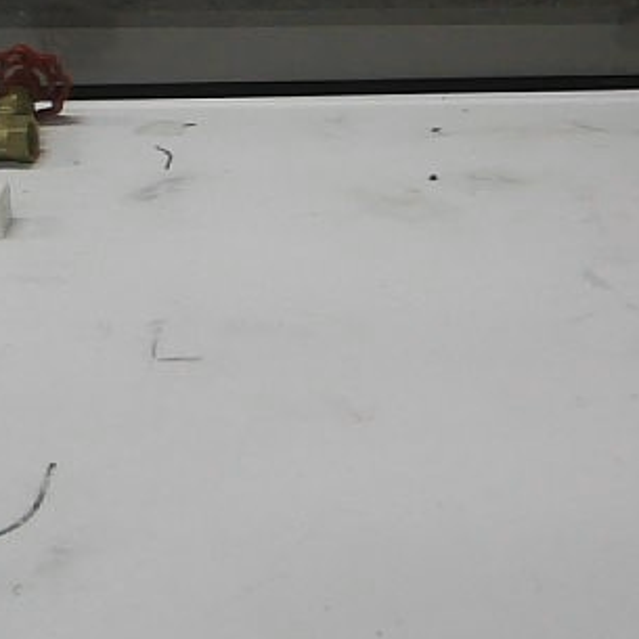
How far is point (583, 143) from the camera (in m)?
0.59
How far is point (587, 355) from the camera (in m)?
0.40
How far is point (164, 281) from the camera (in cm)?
45.8
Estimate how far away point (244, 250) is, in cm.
48.4
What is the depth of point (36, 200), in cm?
52.9
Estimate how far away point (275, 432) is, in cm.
36.4
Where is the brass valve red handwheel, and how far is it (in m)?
(21, 82), 0.600 m
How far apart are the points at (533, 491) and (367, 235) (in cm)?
18.6
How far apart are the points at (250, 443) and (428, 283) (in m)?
0.12
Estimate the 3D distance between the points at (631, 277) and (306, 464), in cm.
18.0
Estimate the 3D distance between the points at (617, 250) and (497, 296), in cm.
7.0
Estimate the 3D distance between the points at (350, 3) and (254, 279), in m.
0.23
